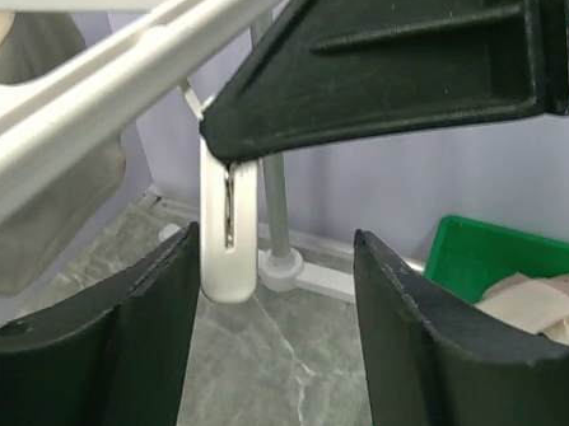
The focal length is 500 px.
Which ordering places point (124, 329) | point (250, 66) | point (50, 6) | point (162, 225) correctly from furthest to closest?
point (162, 225)
point (50, 6)
point (250, 66)
point (124, 329)

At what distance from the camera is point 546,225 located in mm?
616

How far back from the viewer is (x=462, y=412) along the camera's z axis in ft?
0.182

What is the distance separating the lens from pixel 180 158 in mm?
799

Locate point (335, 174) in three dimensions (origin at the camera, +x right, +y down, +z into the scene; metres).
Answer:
(0.072, -0.054, 0.696)

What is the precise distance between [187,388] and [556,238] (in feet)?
1.581

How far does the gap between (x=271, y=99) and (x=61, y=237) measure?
0.397 metres

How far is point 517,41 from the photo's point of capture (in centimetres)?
10.6

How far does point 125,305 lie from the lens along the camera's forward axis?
0.295ft

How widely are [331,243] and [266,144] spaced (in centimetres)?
61.9

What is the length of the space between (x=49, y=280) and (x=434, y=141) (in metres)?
0.545

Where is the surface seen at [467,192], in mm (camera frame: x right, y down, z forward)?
(234, -26, 630)

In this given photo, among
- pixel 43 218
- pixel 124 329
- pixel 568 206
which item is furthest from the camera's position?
pixel 568 206

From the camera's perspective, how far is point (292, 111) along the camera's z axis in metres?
0.122

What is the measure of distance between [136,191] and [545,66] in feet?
2.571

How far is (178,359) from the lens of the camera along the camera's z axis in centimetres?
12.6

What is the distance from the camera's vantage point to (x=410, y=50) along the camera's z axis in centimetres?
11.7

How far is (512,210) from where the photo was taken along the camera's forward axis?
62.0cm

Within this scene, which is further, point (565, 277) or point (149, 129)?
point (149, 129)

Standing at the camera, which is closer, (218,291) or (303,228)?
(218,291)

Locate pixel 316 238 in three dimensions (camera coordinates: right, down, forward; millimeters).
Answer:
(48, 37, 744)

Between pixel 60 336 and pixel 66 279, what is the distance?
682mm
